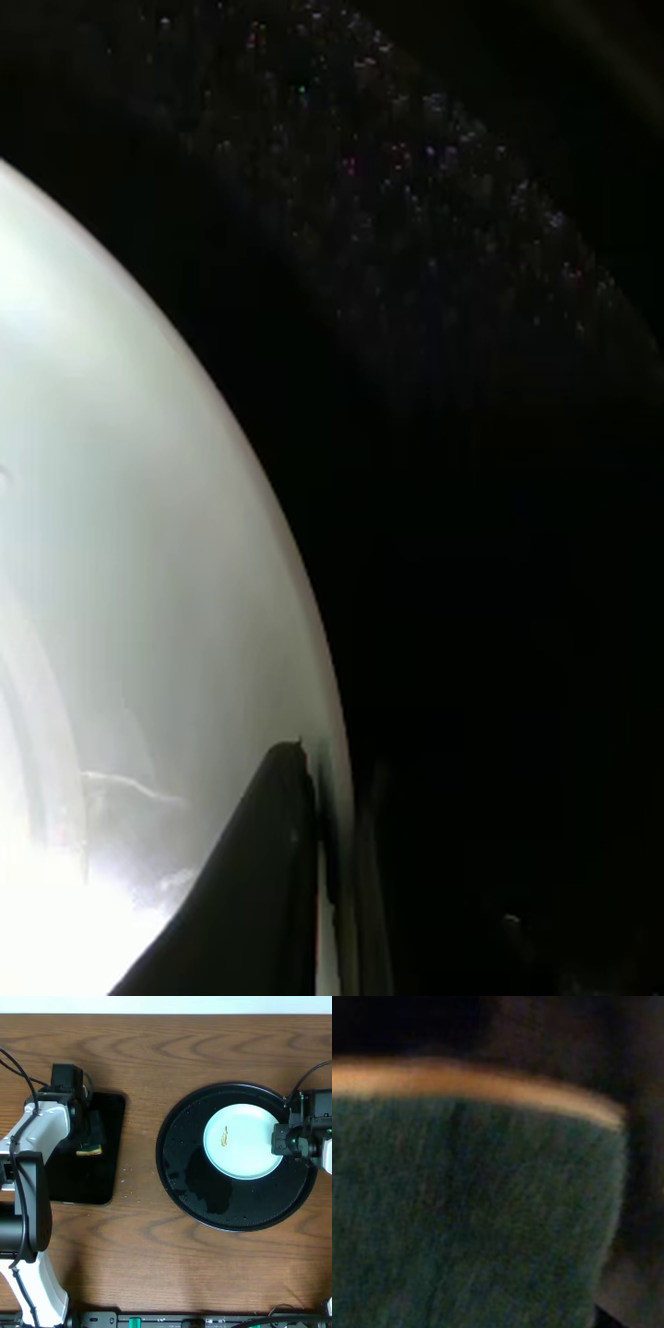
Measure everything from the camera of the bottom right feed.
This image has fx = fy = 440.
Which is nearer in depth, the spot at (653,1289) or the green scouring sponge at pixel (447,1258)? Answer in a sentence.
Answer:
The green scouring sponge at pixel (447,1258) is nearer the lens.
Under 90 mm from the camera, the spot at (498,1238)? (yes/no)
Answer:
Yes.
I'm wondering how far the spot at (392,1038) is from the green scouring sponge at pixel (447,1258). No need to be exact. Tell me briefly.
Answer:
Roughly 41 mm.
